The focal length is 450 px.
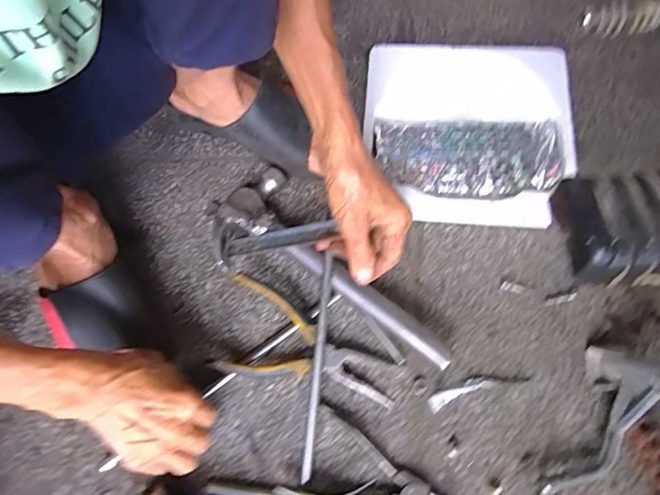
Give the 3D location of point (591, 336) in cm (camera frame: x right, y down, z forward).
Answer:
(26.7, 9.1, 45.9)

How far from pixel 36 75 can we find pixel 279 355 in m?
0.335

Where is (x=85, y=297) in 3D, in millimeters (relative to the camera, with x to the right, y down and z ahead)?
(-229, 47, 423)

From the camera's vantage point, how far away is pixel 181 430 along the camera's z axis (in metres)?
0.377

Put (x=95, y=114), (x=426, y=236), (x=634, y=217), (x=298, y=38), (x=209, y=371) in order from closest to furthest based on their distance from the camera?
(x=634, y=217) < (x=298, y=38) < (x=95, y=114) < (x=209, y=371) < (x=426, y=236)

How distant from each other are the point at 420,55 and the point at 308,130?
15.9 centimetres

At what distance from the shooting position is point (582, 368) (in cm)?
44.3

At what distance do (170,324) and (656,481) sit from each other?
483mm

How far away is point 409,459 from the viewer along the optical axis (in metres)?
0.428

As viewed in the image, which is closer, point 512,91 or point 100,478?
point 100,478

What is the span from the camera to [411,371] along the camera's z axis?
0.453m

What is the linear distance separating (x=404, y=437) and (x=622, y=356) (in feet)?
0.706

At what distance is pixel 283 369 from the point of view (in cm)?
43.6

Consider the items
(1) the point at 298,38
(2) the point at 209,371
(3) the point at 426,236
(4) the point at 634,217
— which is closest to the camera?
(4) the point at 634,217

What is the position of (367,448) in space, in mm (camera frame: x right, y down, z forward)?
(35, 187, 421)

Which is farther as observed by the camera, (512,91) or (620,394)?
(512,91)

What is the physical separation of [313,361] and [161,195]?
272 mm

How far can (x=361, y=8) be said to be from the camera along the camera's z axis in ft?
2.030

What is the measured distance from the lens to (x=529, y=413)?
1.422ft

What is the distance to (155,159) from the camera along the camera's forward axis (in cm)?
55.5

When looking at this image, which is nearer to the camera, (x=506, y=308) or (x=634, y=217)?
(x=634, y=217)

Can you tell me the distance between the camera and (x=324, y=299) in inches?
17.77

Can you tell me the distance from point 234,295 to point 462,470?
28.4 cm
